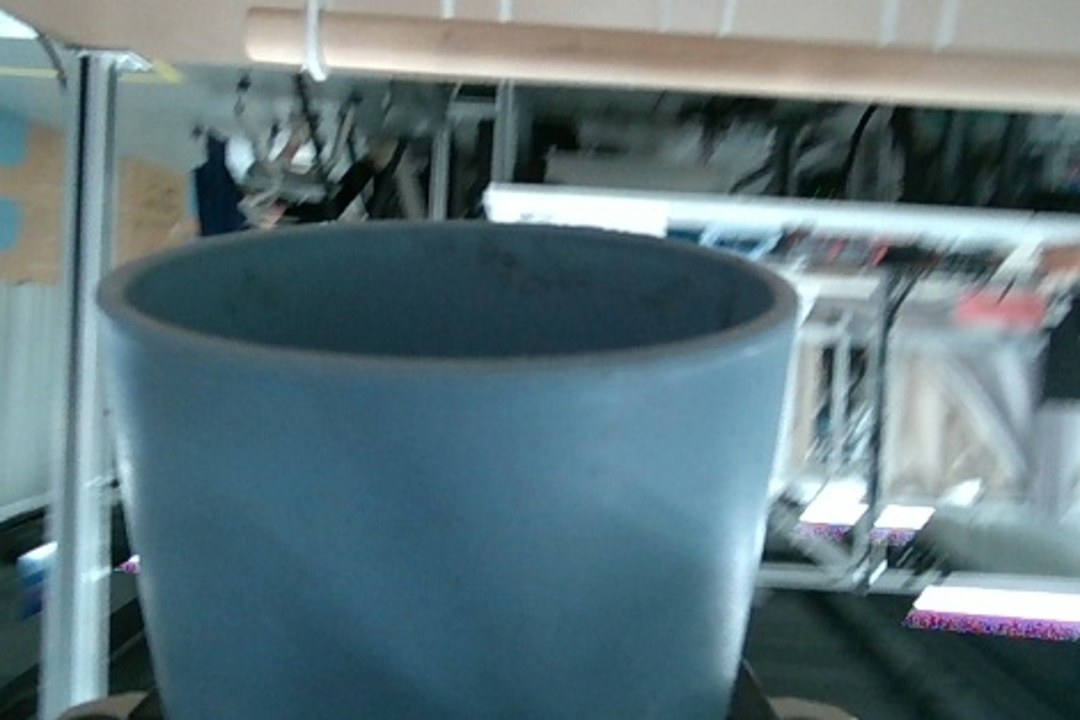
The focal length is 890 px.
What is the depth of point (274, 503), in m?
0.109
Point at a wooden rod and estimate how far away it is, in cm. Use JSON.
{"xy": [365, 44], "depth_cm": 22.2}
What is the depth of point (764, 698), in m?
0.124
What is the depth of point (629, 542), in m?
0.112
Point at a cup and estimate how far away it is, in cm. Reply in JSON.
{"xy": [445, 464], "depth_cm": 10.0}
